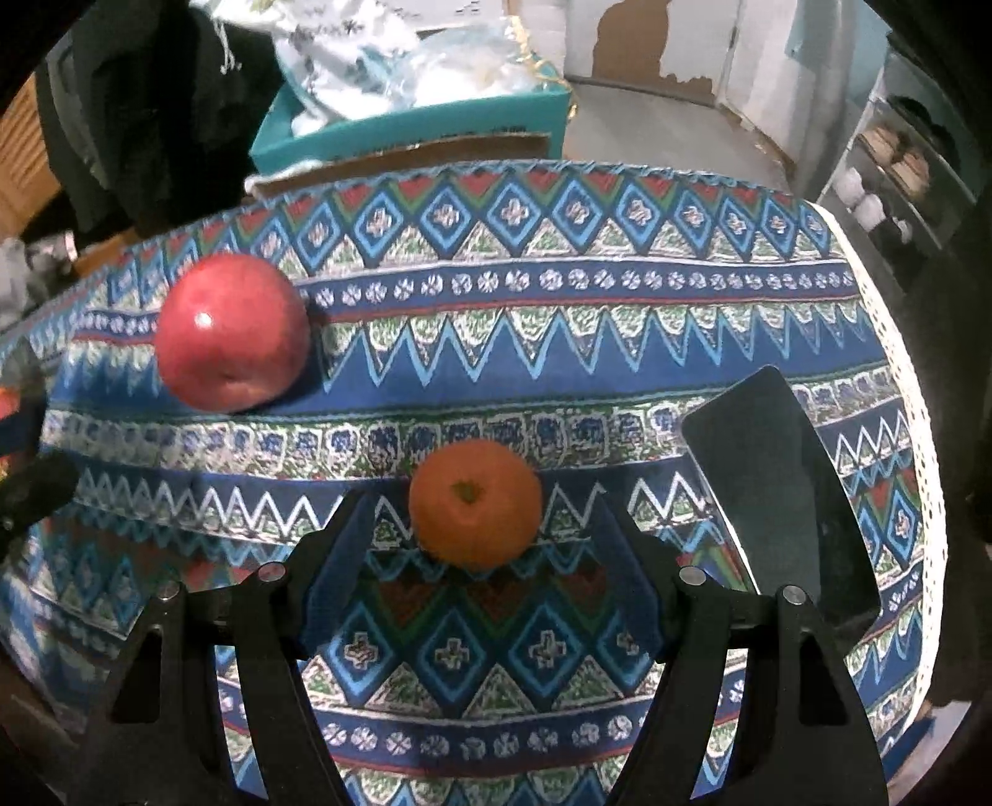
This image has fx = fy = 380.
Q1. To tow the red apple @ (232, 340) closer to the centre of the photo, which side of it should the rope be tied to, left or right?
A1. Right

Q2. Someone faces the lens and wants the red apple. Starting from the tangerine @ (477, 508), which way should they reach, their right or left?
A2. Right

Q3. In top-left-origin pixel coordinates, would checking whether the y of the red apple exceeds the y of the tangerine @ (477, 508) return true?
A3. No

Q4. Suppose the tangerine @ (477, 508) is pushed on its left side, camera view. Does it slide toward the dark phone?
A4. Yes

